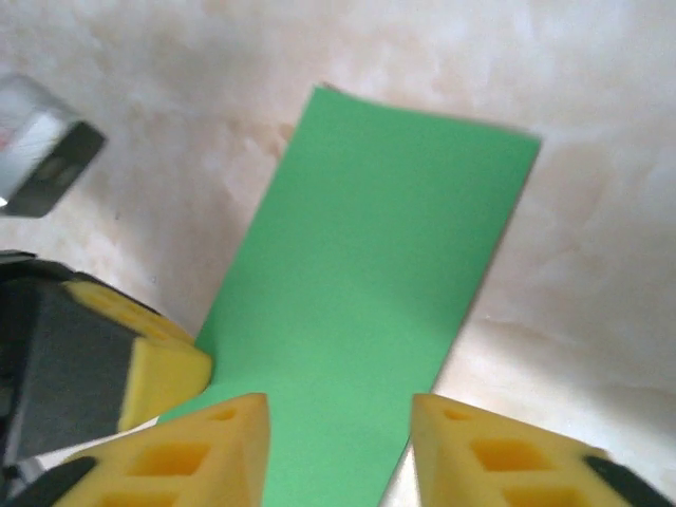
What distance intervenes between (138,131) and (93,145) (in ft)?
0.36

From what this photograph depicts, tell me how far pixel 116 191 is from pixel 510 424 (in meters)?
0.27

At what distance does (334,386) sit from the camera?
17.2 cm

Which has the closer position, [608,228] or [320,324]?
[608,228]

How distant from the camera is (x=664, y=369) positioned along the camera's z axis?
11.5cm

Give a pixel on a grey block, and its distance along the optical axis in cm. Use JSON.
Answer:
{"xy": [41, 158], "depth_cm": 13.7}

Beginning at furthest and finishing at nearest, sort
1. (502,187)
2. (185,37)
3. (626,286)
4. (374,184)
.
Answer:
(185,37)
(374,184)
(502,187)
(626,286)

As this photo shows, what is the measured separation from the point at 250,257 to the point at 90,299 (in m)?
0.07

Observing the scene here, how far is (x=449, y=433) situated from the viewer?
7.1cm

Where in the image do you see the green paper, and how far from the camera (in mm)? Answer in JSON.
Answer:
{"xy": [385, 264], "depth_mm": 163}

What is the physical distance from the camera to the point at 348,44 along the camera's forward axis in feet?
0.59

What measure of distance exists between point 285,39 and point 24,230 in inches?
11.28

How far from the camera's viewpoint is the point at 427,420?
0.08 m

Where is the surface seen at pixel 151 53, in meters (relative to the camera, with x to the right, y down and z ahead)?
(-0.118, -0.130, 0.261)

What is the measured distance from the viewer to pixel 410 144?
161 mm

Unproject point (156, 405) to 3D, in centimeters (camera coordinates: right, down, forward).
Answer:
(-6.9, 5.6, 15.7)

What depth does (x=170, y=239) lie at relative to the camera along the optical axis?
23.7 cm

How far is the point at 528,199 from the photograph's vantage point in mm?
137

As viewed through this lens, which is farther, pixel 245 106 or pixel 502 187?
pixel 245 106
